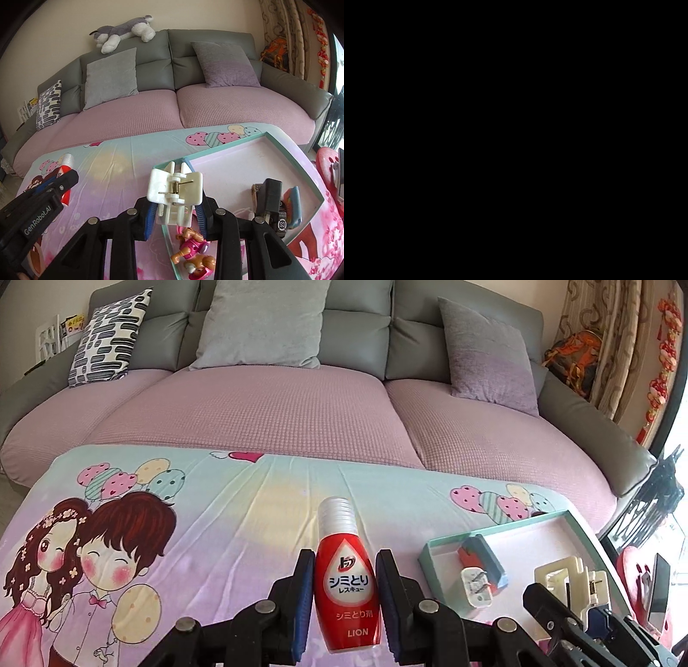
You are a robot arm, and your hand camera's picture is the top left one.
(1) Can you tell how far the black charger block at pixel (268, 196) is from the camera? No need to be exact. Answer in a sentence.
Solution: The black charger block at pixel (268, 196) lies at roughly 0.14 m from the camera.
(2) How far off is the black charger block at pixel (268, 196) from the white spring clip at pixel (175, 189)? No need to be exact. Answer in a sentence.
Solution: Measured point to point, the white spring clip at pixel (175, 189) and the black charger block at pixel (268, 196) are 0.14 m apart.
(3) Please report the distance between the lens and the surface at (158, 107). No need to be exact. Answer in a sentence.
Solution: From where the picture was taken, the surface at (158, 107) is about 0.56 m away.
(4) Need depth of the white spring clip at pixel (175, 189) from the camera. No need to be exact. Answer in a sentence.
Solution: Seen from the camera, the white spring clip at pixel (175, 189) lies at a depth of 0.09 m.
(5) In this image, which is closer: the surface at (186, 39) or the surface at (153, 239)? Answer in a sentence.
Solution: Of the two, the surface at (186, 39) and the surface at (153, 239), the one nearest the camera is the surface at (153, 239).
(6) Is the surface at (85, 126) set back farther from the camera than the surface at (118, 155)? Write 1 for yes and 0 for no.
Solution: 1
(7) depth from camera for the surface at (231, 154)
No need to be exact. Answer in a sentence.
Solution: In this image, the depth of the surface at (231, 154) is roughly 0.28 m.
